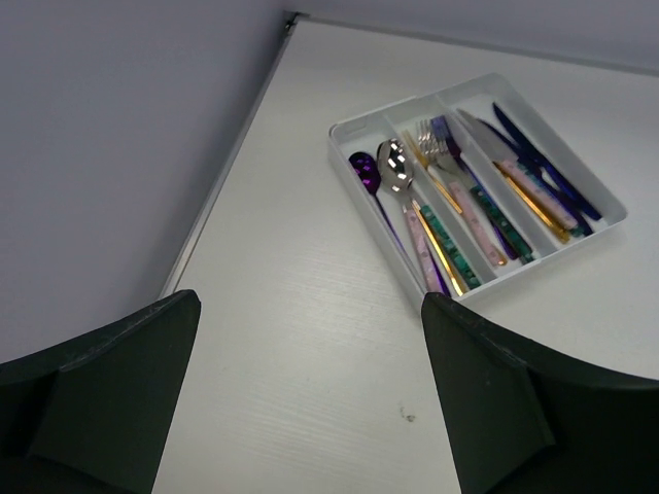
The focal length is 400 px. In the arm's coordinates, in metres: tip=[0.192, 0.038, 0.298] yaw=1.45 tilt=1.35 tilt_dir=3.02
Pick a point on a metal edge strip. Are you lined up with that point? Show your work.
Metal edge strip: pixel (221, 180)
Going straight down, the gripper lands at: (327, 397)
Error right in the image ≈ -0.140 m
Error up in the image ≈ 0.270 m
Image right, in the arm's axes = (cos(yaw), sin(yaw)) = (cos(1.45), sin(1.45)) = (0.121, 0.993)
Image up, in the arm's axes = (-sin(yaw), cos(yaw)) = (-0.993, 0.121)
Move = error right × image right + error up × image up = -0.140 × (0.121, 0.993) + 0.270 × (-0.993, 0.121) = (-0.285, -0.106) m
New position = tip + move = (0.192, 0.038) + (-0.285, -0.106) = (-0.093, -0.068) m
Length of the move = √((-0.285)² + (-0.106)²) = 0.304 m
Lined up (within 0.02 m)? 0.304 ≥ 0.02, so no
